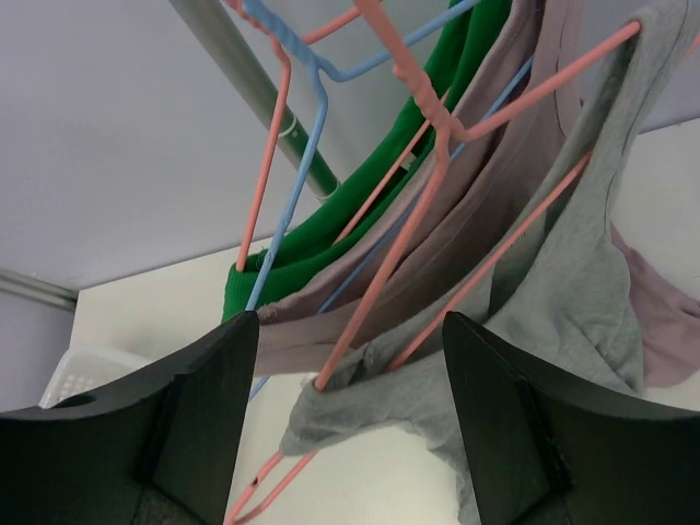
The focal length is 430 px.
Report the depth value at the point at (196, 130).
455 millimeters
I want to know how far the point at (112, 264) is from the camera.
722 millimeters
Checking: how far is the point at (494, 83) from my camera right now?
255 millimeters
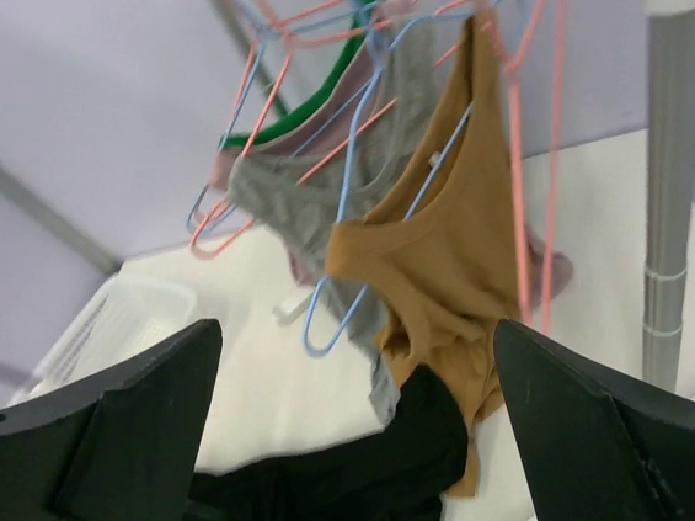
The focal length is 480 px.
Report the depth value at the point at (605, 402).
82 millimeters
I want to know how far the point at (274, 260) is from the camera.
915 millimeters
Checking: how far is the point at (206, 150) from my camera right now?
859 millimeters
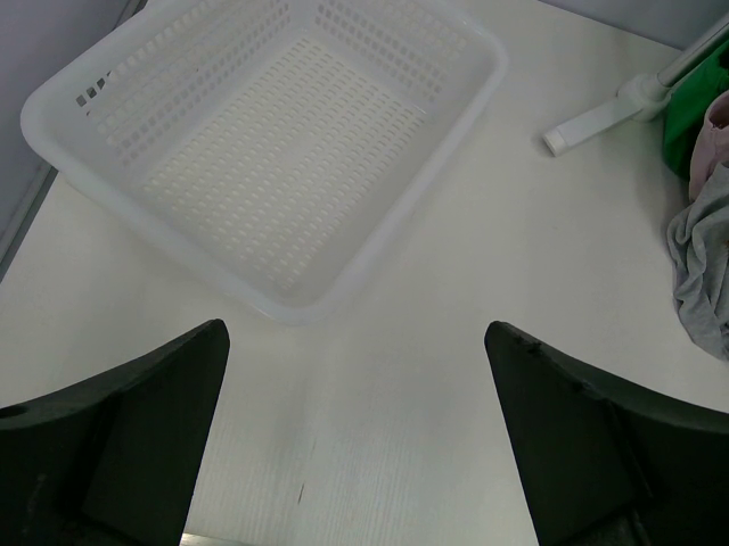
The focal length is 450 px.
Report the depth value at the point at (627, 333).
468 millimeters
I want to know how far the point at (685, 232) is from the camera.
488 millimeters
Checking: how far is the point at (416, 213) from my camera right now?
465 millimeters
